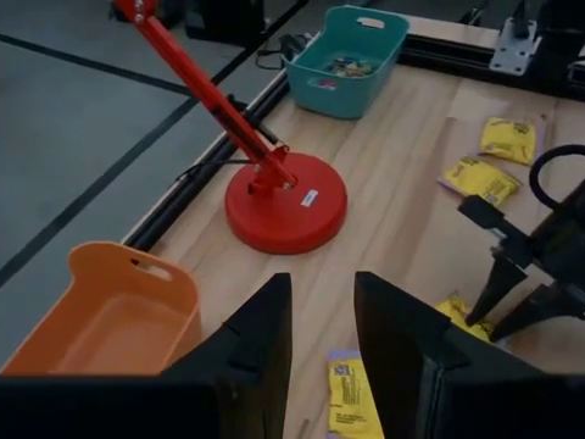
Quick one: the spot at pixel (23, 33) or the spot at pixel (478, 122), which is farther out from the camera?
the spot at pixel (23, 33)
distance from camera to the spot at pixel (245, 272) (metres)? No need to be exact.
around 0.4 m
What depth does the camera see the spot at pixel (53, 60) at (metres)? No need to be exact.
around 2.4 m
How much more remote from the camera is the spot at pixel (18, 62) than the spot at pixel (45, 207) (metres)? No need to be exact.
around 0.8 m
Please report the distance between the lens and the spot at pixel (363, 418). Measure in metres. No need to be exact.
around 0.3 m
